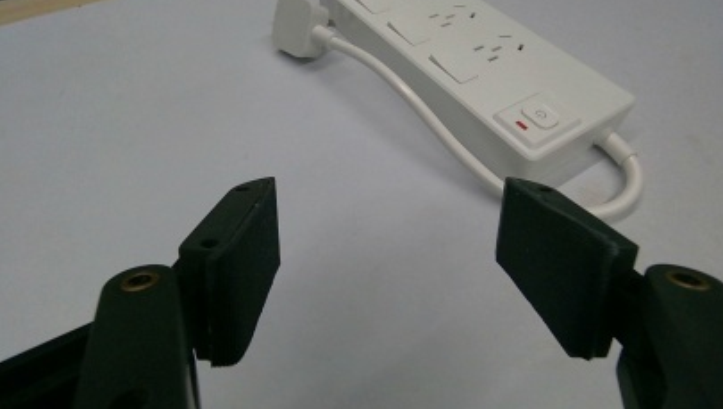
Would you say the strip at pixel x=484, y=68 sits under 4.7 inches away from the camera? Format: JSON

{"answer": false}

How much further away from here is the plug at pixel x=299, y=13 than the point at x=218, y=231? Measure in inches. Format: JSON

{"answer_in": 6.8}

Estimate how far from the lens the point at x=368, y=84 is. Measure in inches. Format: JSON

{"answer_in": 10.2}

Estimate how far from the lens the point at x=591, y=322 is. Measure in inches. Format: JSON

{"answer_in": 3.0}

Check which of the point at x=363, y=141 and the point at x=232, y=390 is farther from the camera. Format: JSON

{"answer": "point at x=363, y=141"}

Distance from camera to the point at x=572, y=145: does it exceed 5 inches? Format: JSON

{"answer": true}

